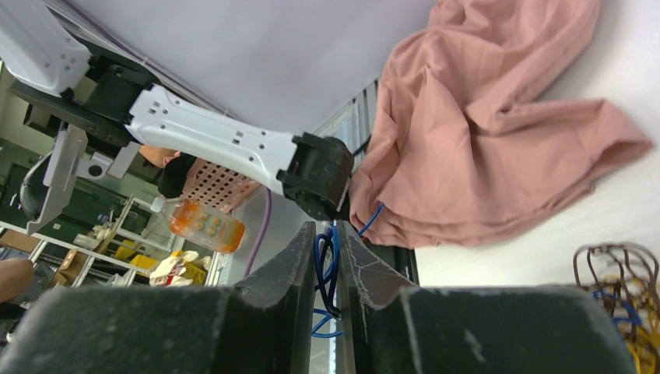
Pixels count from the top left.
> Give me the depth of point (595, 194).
about 10.7 inches
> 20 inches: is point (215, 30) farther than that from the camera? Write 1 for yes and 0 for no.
1
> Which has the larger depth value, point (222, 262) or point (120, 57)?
point (222, 262)
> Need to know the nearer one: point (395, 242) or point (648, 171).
point (648, 171)
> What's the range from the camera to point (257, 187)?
about 33.6 inches
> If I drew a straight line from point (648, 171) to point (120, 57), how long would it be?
about 20.5 inches
